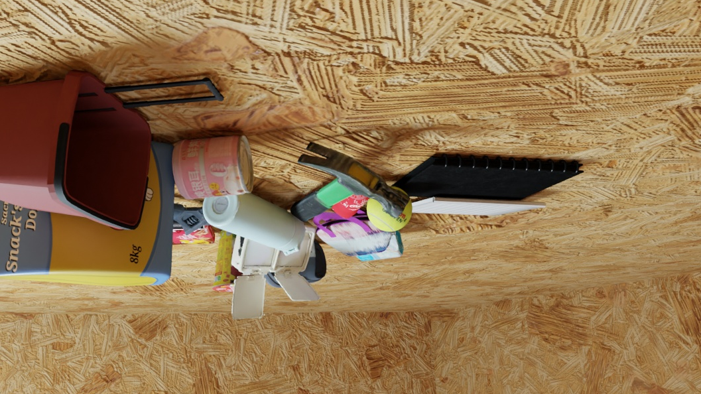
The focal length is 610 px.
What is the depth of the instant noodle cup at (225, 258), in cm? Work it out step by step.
Edge pixels: (232, 234), (225, 292)
Real span across the line of sight: about 11.1 cm
Span in pixels = sqrt((232 - 225)^2 + (292 - 234)^2) = 58 px
Distance = focal length * real span / span in pixels = 610 * 11.1 / 58 = 116.7 cm
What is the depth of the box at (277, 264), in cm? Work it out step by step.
Edge pixels: (239, 235), (239, 319)
Real span across the line of sight: about 14.6 cm
Span in pixels = 319 - 235 = 84 px
Distance = focal length * real span / span in pixels = 610 * 14.6 / 84 = 106.0 cm
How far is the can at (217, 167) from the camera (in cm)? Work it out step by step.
Edge pixels: (172, 167), (252, 167)
Real span across the line of sight: about 9.0 cm
Span in pixels = 252 - 172 = 80 px
Distance = focal length * real span / span in pixels = 610 * 9.0 / 80 = 68.6 cm
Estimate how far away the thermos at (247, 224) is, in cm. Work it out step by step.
Edge pixels: (204, 199), (303, 238)
Real span across the line of sight: about 16.4 cm
Span in pixels = sqrt((303 - 204)^2 + (238 - 199)^2) = 106 px
Distance = focal length * real span / span in pixels = 610 * 16.4 / 106 = 94.4 cm
